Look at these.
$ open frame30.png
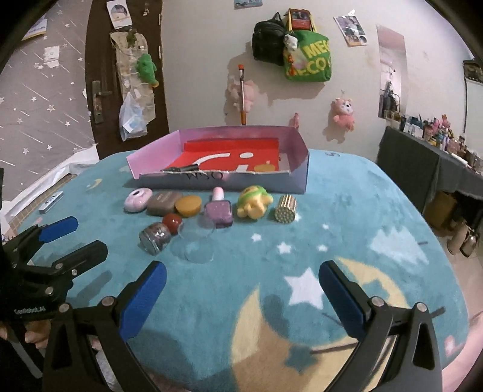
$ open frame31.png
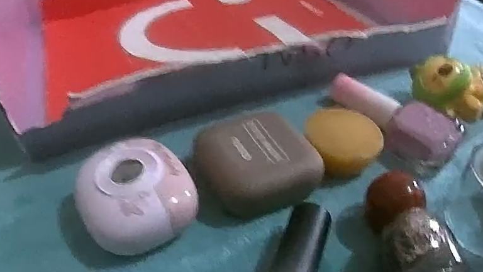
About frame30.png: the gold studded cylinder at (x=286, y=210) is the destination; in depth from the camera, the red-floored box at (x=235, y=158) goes closer
